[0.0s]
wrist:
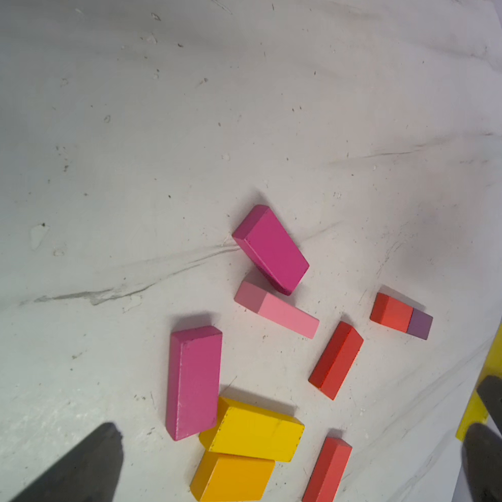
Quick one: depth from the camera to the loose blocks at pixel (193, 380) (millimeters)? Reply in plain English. The image puts the loose blocks at pixel (193, 380) at a depth of 209 millimeters.
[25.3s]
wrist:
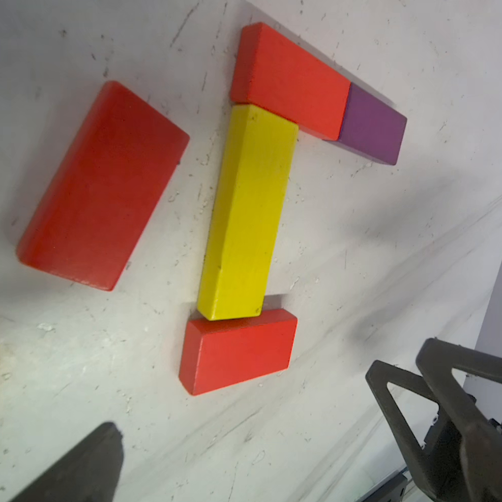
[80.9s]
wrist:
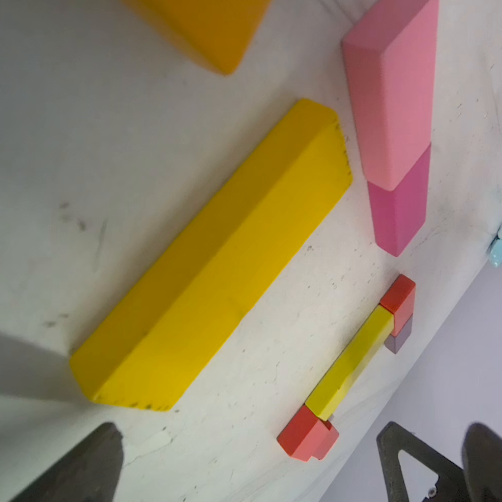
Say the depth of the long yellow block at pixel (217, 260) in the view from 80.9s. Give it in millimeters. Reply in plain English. The distance between the lens and the long yellow block at pixel (217, 260) in the view from 80.9s is 85 millimeters.
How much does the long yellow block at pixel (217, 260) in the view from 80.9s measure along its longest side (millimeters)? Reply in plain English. The span of the long yellow block at pixel (217, 260) in the view from 80.9s along its longest direction is 88 millimeters.
